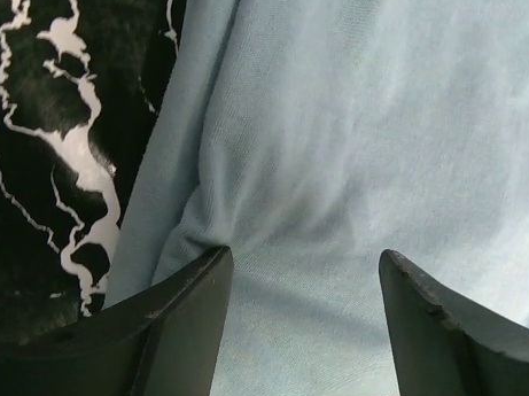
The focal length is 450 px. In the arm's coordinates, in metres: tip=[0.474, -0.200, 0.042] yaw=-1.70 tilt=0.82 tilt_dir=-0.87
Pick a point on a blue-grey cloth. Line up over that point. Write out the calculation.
Blue-grey cloth: at (422, 90)
Spot straight below the gripper: (279, 246)
Gap right in the picture ≈ 0.066 m
Gap up in the picture ≈ 0.054 m
Picture right, in the arm's axes = (cos(yaw), sin(yaw)) = (cos(-1.70), sin(-1.70)) = (-0.129, -0.992)
Picture up, in the arm's axes = (-sin(yaw), cos(yaw)) = (0.992, -0.129)
Move = gap right × picture right + gap up × picture up = 0.066 × (-0.129, -0.992) + 0.054 × (0.992, -0.129) = (0.045, -0.072) m
Target = tip + move = (0.474, -0.200) + (0.045, -0.072) = (0.519, -0.272) m
Distance to move = √(0.045² + (-0.072)²) = 0.085 m
Lined up before moving (within 0.02 m)? 0.085 ≥ 0.02, so no
